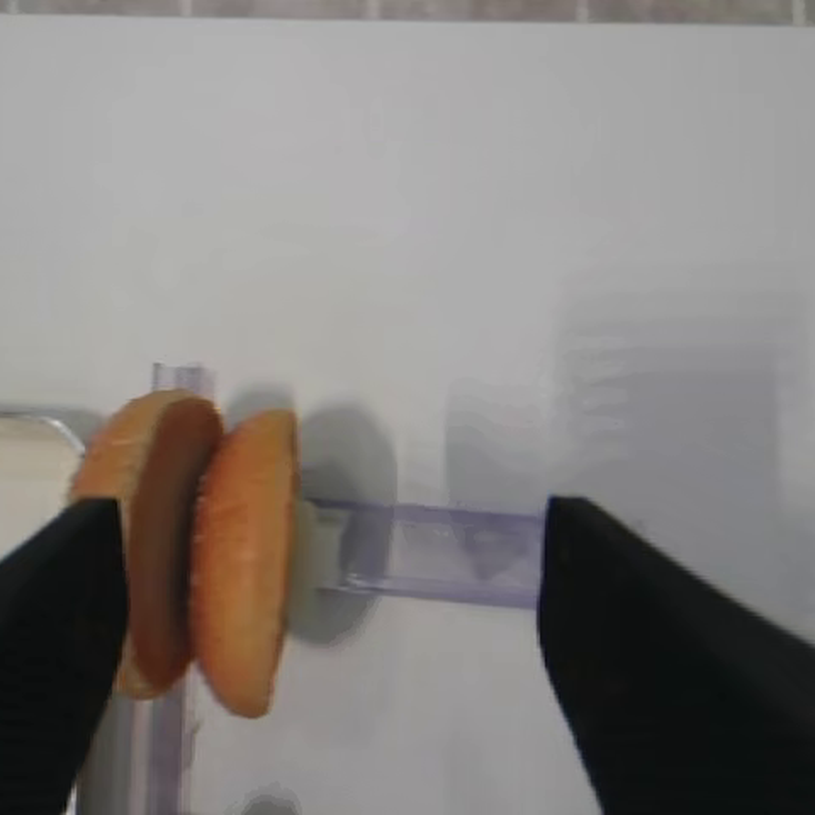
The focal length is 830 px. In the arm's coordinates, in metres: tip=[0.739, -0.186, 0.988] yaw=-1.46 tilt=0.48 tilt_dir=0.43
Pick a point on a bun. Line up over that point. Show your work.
Bun: pixel (245, 518)
Spot straight below the gripper: (410, 485)
Error right in the picture ~ -0.039 m
Error up in the picture ~ -0.005 m
Picture right, in the arm's axes = (cos(yaw), sin(yaw)) = (cos(-1.46), sin(-1.46)) = (0.111, -0.994)
Picture up, in the arm's axes = (-sin(yaw), cos(yaw)) = (0.994, 0.111)
Move = error right * picture right + error up * picture up = -0.039 * (0.111, -0.994) + (-0.005) * (0.994, 0.111) = (-0.009, 0.038) m
Target = tip + move = (0.739, -0.186) + (-0.009, 0.038) = (0.730, -0.148) m
Length of the move = sqrt((-0.009)**2 + 0.038**2) = 0.039 m
Already lined up (within 0.02 m)? 0.039 >= 0.02, so no
